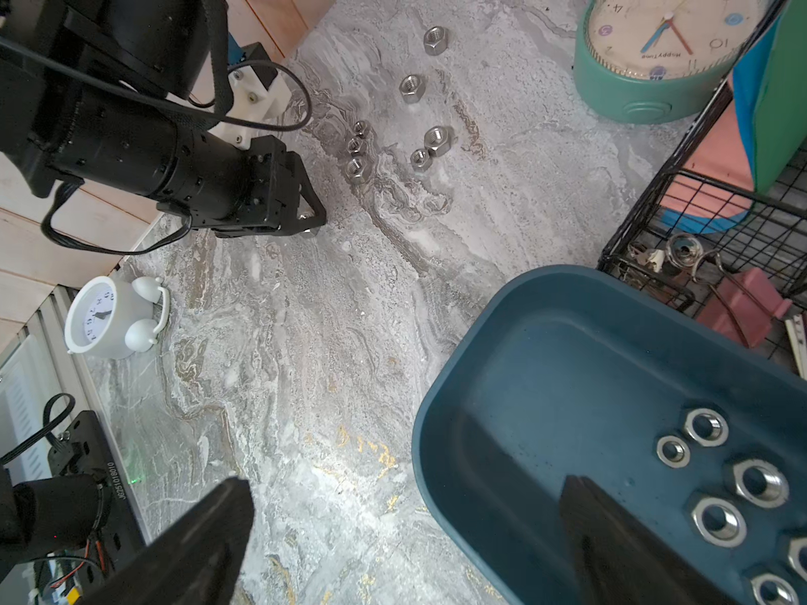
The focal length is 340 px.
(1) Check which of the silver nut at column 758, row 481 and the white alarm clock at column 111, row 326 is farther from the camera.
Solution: white alarm clock
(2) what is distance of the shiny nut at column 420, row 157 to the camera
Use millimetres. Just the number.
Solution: 342
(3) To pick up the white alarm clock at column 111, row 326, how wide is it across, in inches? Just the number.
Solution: 5
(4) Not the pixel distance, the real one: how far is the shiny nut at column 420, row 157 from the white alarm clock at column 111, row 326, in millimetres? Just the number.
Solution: 375
